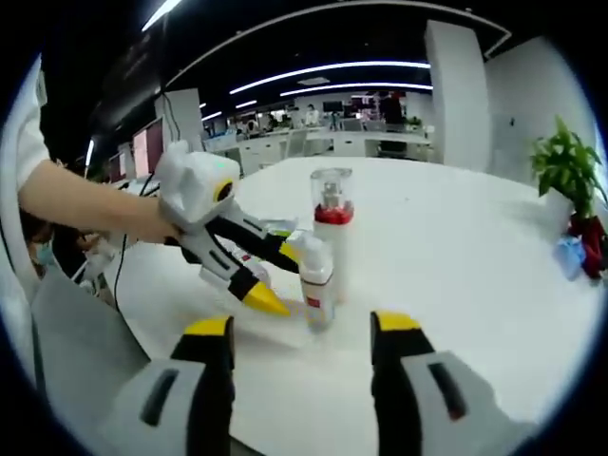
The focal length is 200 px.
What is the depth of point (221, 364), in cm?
6.1
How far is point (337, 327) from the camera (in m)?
0.215
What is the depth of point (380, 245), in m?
0.341
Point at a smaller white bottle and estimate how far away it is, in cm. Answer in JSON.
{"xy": [315, 258], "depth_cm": 17.2}
